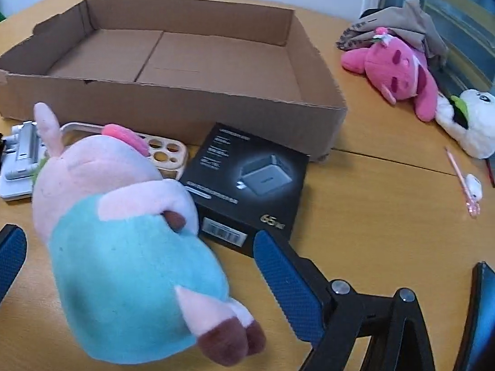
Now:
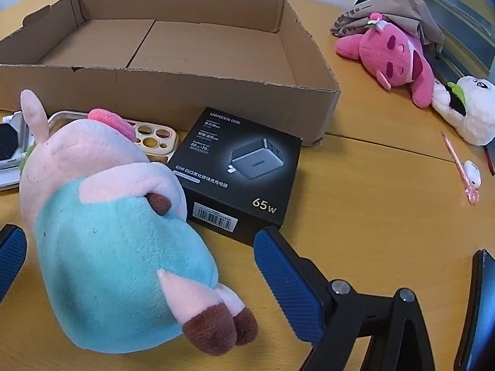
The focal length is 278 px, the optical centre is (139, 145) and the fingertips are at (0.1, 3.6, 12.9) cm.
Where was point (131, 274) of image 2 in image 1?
[150, 290]
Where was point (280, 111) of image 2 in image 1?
[288, 127]
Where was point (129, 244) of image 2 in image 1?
[148, 261]
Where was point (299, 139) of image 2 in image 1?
[306, 155]
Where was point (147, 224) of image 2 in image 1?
[165, 242]
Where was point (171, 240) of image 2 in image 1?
[187, 257]
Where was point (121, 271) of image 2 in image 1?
[140, 287]
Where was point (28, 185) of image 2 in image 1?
[43, 199]
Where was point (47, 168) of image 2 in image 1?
[63, 183]
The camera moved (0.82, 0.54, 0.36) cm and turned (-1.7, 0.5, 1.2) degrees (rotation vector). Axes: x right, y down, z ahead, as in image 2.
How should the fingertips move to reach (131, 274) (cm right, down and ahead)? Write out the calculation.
Same point in image 1: (150, 290)
Lens distortion: too large to triangulate
Depth ≈ 10.8 cm
Right of the camera ≈ -0.3 cm
Down from the camera ≈ 5.4 cm
Offset = (right, down, depth) − fingertips = (-0.3, 5.4, 10.8) − (0.1, 3.6, 12.9) = (-0.4, 1.8, -2.1) cm
Between the fingers? maybe
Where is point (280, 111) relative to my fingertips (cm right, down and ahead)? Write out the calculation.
Same point in image 1: (288, 127)
Lens distortion: too large to triangulate
Depth ≈ 23.9 cm
Right of the camera ≈ 13.4 cm
Down from the camera ≈ -3.3 cm
Offset = (right, down, depth) − fingertips = (13.4, -3.3, 23.9) − (0.1, 3.6, 12.9) = (13.3, -6.9, 11.0) cm
Between the fingers? no
